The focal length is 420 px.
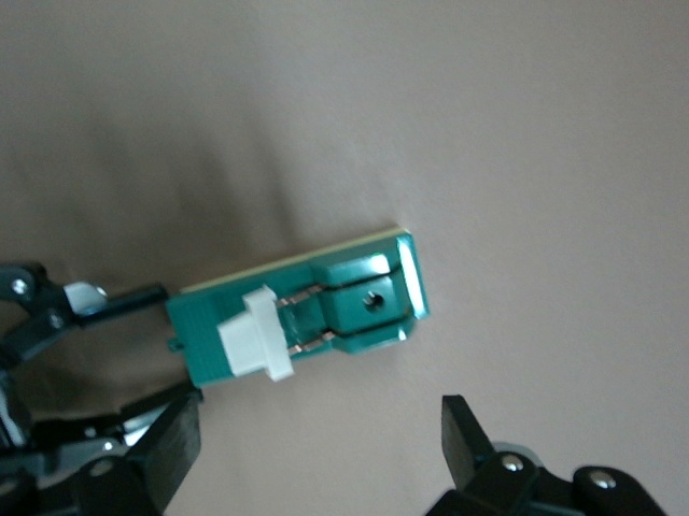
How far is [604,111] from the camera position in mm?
229

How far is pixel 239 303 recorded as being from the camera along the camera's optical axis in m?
0.19

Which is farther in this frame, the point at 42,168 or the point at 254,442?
the point at 254,442

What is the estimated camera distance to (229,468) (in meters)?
0.23

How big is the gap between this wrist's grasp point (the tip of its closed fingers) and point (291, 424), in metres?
0.08

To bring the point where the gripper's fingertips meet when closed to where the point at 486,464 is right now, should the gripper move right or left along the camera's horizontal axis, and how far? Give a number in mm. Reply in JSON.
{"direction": "right", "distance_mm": 46}

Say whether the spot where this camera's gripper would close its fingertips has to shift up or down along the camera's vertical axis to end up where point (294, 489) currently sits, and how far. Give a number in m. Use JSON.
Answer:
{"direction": "down", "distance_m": 0.074}

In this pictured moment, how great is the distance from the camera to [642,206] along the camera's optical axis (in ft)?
0.79

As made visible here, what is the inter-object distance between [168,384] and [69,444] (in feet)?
0.17

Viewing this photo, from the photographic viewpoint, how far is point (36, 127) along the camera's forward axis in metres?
0.19

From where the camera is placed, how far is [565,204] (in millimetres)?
235

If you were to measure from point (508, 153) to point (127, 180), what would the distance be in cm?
19.7

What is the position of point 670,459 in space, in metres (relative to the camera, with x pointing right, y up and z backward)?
(0.212, -0.132, -0.272)

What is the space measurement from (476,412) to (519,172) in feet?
0.47

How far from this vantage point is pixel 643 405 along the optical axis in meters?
0.26

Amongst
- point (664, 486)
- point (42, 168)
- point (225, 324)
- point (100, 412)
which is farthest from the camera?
point (664, 486)

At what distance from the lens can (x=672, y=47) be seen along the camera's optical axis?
22.9 cm

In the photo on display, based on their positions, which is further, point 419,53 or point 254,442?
point 254,442

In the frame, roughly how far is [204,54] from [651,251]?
0.892ft

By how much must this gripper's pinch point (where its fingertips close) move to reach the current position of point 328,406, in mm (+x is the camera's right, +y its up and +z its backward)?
(0, -23, -71)

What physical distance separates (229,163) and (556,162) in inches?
6.94

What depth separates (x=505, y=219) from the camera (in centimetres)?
23.2

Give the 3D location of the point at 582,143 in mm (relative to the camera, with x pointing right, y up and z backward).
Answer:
(131, 65, -231)

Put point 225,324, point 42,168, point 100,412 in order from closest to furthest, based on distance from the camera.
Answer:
point 225,324 < point 42,168 < point 100,412

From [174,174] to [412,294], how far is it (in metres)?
0.13

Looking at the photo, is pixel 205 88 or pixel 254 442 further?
pixel 254 442

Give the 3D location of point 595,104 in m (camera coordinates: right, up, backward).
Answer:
(0.137, 0.086, -0.228)
